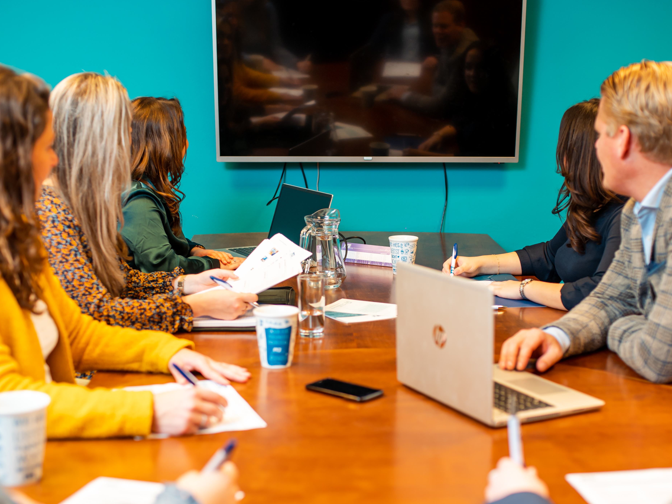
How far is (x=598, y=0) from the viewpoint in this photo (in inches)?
144

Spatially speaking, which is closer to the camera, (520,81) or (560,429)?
(560,429)

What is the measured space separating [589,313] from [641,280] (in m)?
0.14

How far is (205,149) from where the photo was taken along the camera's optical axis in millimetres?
3816

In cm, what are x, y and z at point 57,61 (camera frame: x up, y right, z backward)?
(95, -139, -373)

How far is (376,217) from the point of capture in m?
3.89

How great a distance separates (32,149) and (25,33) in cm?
285

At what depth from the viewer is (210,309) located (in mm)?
1770

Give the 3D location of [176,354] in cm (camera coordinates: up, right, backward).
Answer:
(-20, -31, -143)

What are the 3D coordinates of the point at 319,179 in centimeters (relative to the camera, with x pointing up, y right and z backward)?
(38, -9, -387)

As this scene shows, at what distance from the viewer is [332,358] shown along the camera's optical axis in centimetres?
150

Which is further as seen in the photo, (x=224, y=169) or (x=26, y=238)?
(x=224, y=169)

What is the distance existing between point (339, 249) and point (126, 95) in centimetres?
76

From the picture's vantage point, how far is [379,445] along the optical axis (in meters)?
1.08

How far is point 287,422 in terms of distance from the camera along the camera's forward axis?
117 centimetres

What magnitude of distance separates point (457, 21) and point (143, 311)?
2.54 m

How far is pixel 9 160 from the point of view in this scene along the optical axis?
46.2 inches

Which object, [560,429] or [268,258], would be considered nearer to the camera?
[560,429]

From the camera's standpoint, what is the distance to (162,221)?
2.45 meters

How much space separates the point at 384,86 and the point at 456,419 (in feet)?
9.07

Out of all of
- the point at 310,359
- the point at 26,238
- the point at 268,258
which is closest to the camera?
the point at 26,238

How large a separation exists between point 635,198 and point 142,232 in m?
1.48

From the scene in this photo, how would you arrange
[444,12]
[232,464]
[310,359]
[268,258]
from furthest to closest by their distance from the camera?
[444,12]
[268,258]
[310,359]
[232,464]
